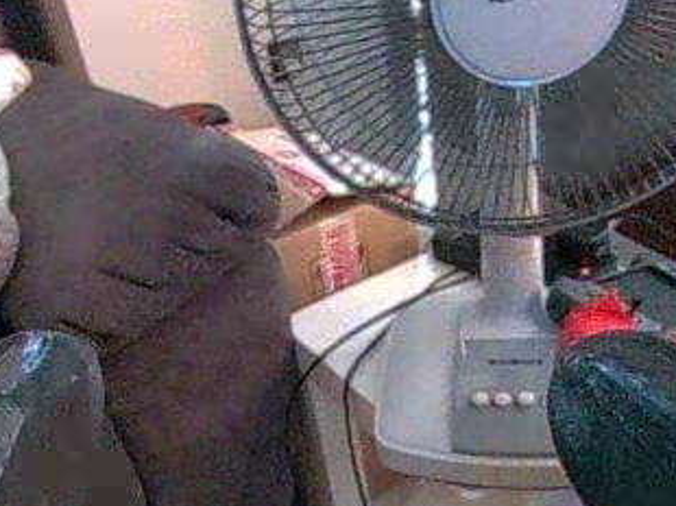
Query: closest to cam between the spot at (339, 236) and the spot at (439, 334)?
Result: The spot at (439, 334)
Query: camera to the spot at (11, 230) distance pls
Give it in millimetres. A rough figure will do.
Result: About 807mm
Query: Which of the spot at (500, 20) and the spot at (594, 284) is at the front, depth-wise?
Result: The spot at (500, 20)
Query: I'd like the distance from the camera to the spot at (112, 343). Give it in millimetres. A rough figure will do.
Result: About 789mm
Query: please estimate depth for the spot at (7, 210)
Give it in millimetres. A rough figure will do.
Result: About 823mm
